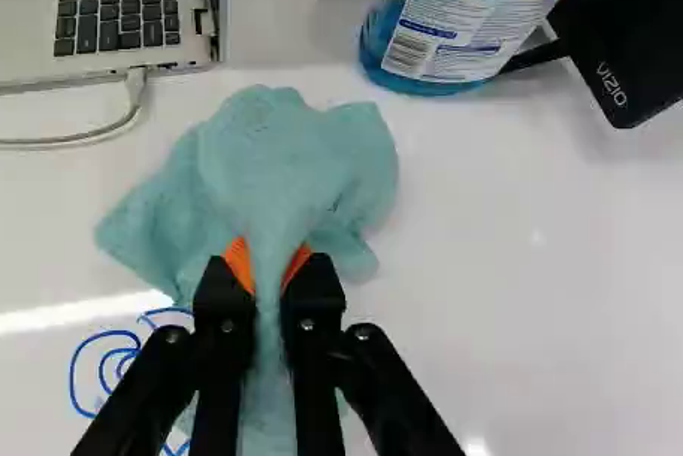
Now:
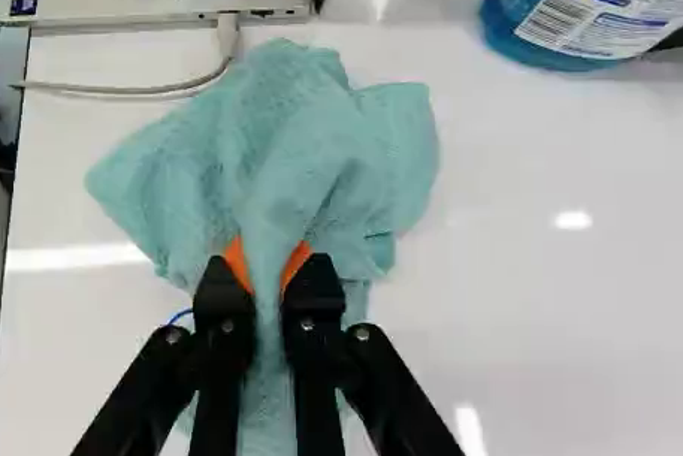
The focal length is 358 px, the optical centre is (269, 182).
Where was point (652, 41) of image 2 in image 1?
[498, 63]
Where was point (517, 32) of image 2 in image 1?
[383, 66]
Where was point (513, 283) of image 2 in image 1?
[395, 283]
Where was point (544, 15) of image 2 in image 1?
[398, 51]
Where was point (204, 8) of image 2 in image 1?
[115, 65]
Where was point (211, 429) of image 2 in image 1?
on the gripper
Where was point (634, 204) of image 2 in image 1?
[503, 204]
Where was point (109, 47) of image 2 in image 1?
[32, 103]
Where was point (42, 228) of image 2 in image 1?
out of view
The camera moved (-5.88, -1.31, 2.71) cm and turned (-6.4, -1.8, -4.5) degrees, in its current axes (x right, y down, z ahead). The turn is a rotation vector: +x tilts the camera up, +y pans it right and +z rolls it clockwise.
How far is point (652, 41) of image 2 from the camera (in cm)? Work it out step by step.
Match in image 1: (498, 63)
Lens distortion: too large to triangulate
Depth ≈ 21.6 cm
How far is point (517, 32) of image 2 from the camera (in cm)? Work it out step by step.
Match in image 1: (383, 66)
Lens distortion: small
With the camera's turn undone = (383, 66) rotated by (6.4, 1.8, 4.5) degrees = (412, 29)
Shift in x = 412 - 517 = -105 px
Pixels from centre = 412 - 269 = 143 px
Depth = (focal length × move right - pixels from centre × move ahead) / shift = (358 × (-5.88) - 143 × 2.71) / (-105) = (-2105.04 - 387.53) / (-105) = -2492.57 / (-105) = 23.7 cm
